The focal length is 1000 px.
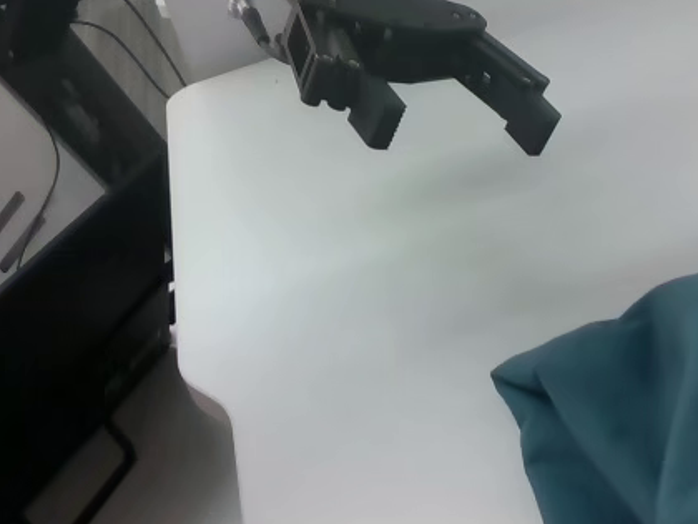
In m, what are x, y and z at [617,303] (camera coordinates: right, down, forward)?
(0.126, 0.019, 0.469)

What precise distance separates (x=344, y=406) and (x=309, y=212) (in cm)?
18.1

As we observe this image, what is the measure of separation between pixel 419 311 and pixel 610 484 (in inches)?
6.30

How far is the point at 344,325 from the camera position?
0.516 metres

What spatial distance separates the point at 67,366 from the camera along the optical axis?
29.87 inches

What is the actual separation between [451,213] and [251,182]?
0.159m

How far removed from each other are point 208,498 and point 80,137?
3.871ft

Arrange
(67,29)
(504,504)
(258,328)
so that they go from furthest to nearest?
(67,29) > (258,328) > (504,504)

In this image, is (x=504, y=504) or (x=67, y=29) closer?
(x=504, y=504)

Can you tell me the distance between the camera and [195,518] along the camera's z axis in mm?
741

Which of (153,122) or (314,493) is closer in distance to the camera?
(314,493)

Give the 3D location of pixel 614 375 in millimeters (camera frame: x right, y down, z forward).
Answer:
(105, 45, 399)

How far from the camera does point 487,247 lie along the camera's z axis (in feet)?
1.758

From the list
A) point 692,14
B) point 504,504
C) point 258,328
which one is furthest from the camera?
point 692,14

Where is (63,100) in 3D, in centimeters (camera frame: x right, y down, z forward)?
(-49.6, -28.2, 177.0)

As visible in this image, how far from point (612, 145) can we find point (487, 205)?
0.276 feet

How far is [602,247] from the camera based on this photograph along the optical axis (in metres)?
0.508

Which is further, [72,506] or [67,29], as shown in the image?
[67,29]

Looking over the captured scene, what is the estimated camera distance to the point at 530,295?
0.492 meters

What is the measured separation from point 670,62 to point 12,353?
484 mm

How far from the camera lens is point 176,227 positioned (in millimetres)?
650

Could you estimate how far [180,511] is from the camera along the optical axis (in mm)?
750

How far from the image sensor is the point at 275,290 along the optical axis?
559mm
